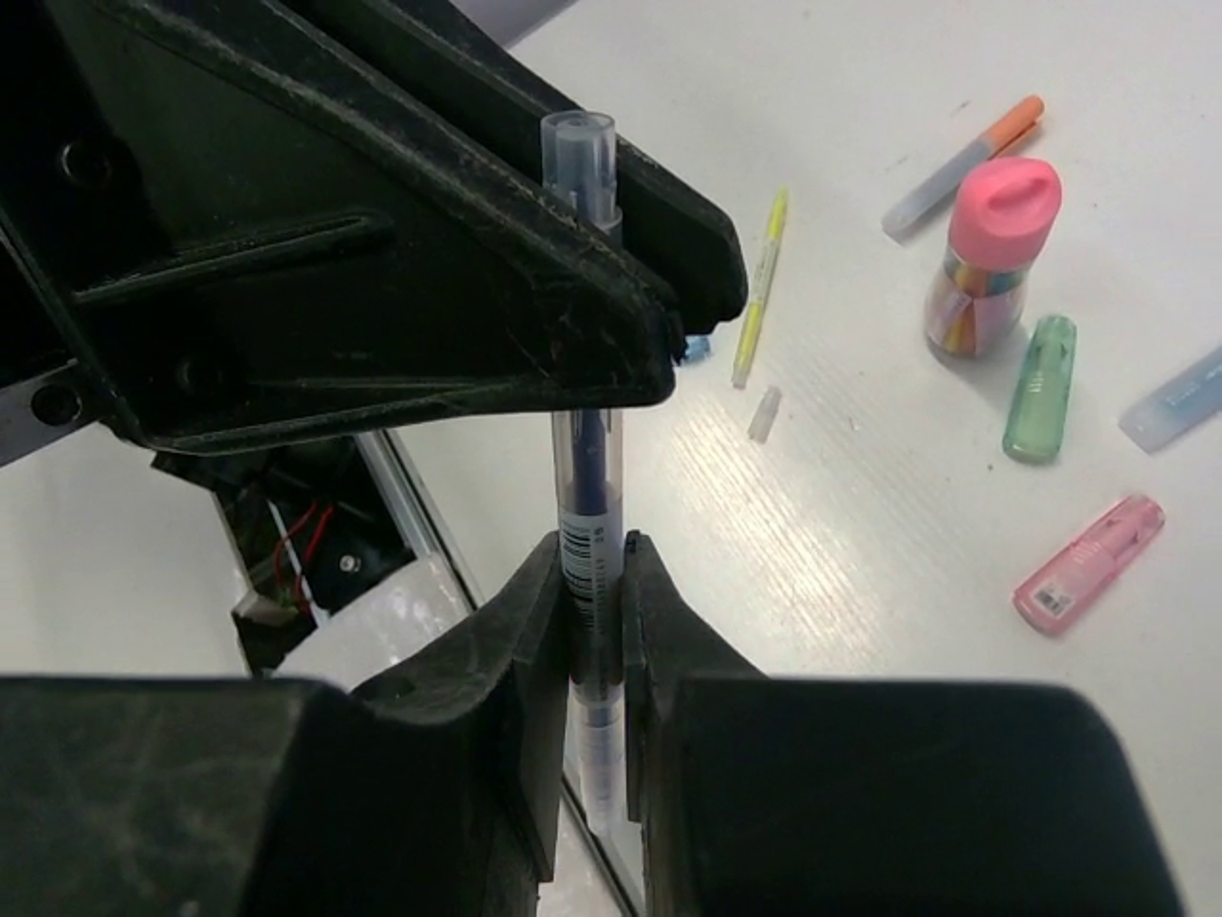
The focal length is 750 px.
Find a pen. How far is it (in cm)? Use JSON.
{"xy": [1020, 119], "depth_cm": 44.7}
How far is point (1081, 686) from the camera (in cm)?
35.6
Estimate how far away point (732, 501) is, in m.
0.433
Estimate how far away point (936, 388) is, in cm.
42.4
